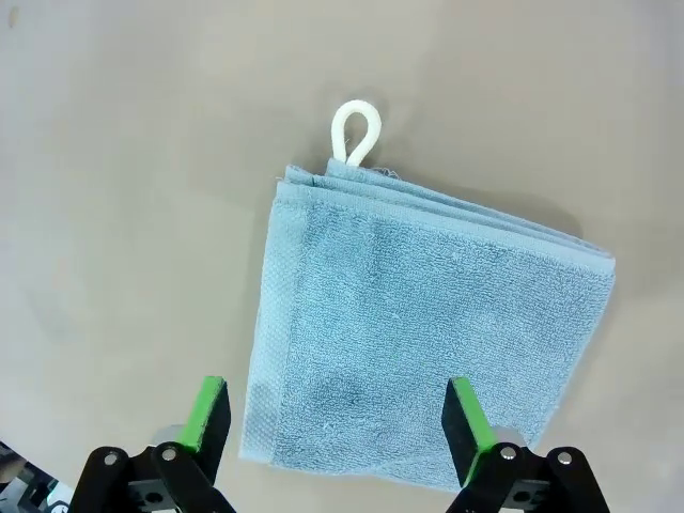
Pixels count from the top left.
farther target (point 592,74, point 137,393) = point 137,393
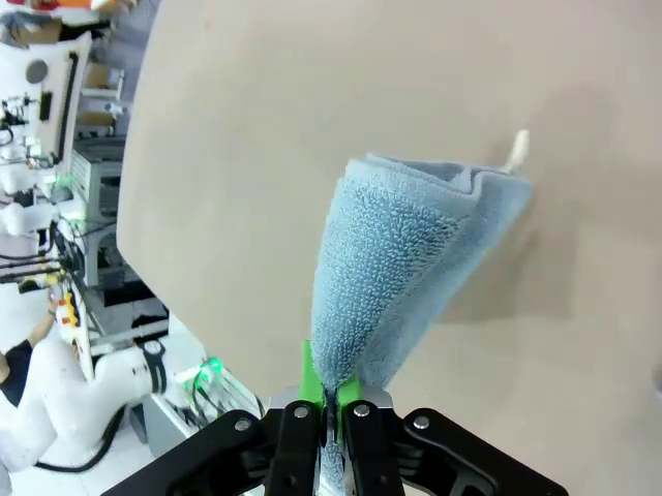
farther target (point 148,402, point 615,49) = point 148,402
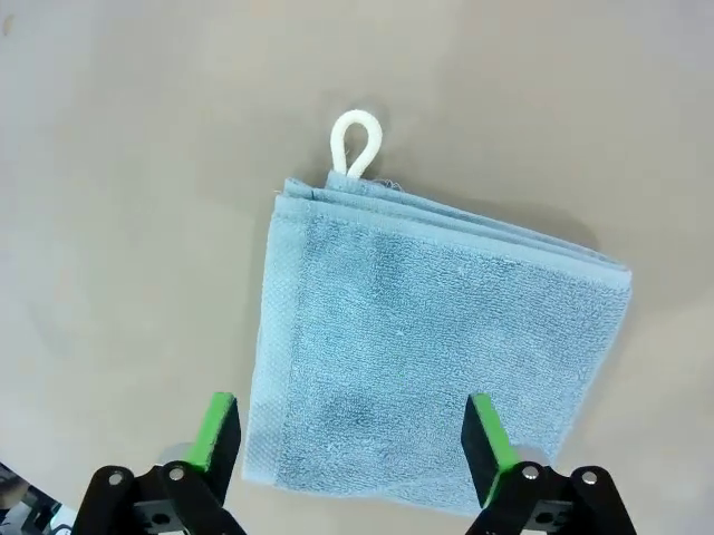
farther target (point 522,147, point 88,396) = point 88,396
